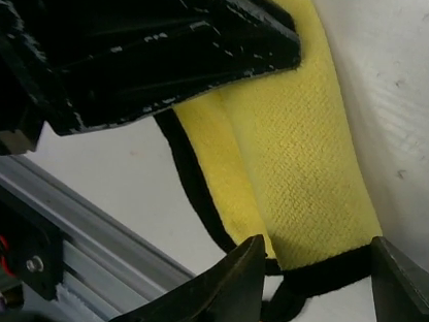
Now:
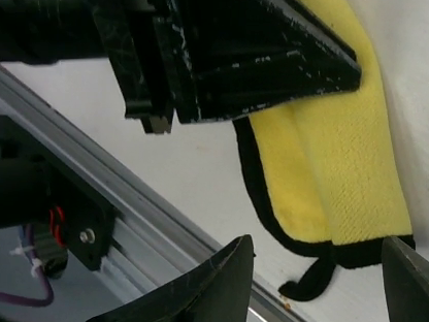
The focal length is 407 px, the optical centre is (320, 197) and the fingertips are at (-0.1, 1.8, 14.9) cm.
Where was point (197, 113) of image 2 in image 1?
[76, 120]
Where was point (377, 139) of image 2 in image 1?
[326, 126]
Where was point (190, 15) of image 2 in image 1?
out of view
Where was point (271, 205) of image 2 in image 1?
[220, 219]
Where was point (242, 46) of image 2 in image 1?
[124, 22]
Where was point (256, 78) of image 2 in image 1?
[155, 65]
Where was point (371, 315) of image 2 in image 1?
out of view
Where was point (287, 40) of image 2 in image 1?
[187, 8]
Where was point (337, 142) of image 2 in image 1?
[273, 136]
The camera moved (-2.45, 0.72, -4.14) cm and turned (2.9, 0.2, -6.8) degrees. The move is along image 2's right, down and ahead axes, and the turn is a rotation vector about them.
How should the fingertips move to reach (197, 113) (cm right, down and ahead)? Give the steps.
Same point in image 1: (76, 120)
Lens distortion: small
Without the rotation = (76, 120) rotated by (-2.9, -0.2, 6.8) degrees = (86, 113)
Parallax in x = 86 − 197 = -111 px
Pixels from centre = 86 − 320 = -234 px
Depth = (focal length × move right − pixels from centre × move ahead) ÷ parallax = (407 × (-2.45) − (-234) × (-4.14)) ÷ (-111) = (-997.15 − 968.76) ÷ (-111) = -1965.91 ÷ (-111) = 17.7 cm
Right of the camera = (x − centre x) × depth ÷ focal length = (197 − 320) × 17.7 ÷ 407 = -5.3 cm
Down from the camera = (y − centre y) × depth ÷ focal length = (113 − 197) × 17.7 ÷ 407 = -3.7 cm
From the fingertips = (right, down, depth) − fingertips = (-5.3, -3.7, 17.7) − (-0.1, 1.8, 14.9) = (-5.2, -5.5, 2.8) cm
Would closing now pinch that exact spot? no
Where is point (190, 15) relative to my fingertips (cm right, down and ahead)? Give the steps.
Same point in image 1: out of view, so can't triangulate
Depth ≈ 15.2 cm
Right of the camera = (x − centre x) × depth ÷ focal length = (190 − 320) × 15.2 ÷ 407 = -4.9 cm
Down from the camera = (y − centre y) × depth ÷ focal length = (15 − 197) × 15.2 ÷ 407 = -6.8 cm
From the fingertips = (right, down, depth) − fingertips = (-4.9, -6.8, 15.2) − (-0.1, 1.8, 14.9) = (-4.8, -8.6, 0.3) cm
Would closing now pinch that exact spot? no
